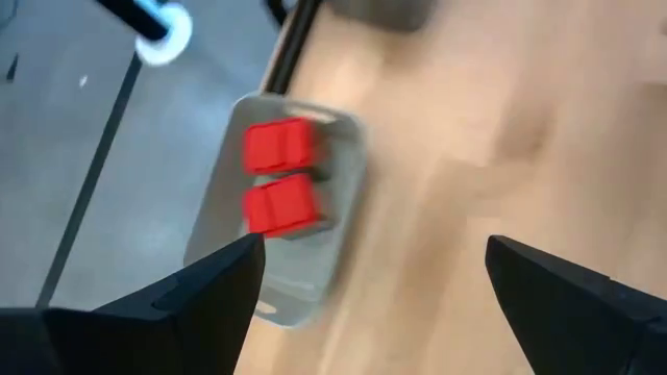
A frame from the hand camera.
**Which is nearest the camera out of the surface at (109,23) and the surface at (611,124)? Reply in plain English.**
Comparing the surface at (109,23) with the surface at (611,124), the nearer to the camera is the surface at (611,124).

**What is the distance between the camera and the surface at (562,21)? Reply in plain English.**
Measured from the camera, the surface at (562,21) is 34.4 centimeters away.

**From the viewpoint of this shot, is the surface at (587,280) under 4 centimeters away? Answer yes or no.**
no

